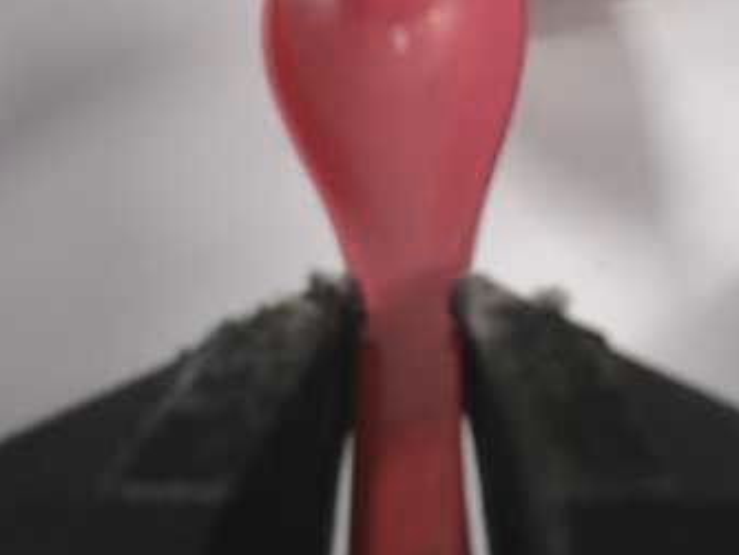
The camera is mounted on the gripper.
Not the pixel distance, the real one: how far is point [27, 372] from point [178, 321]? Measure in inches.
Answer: 1.0 inches
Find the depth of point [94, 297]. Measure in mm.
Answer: 230 millimeters
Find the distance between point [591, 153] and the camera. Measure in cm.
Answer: 22.8 centimeters
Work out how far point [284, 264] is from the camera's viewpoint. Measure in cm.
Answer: 23.8 centimeters
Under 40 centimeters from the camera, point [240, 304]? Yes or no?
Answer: yes
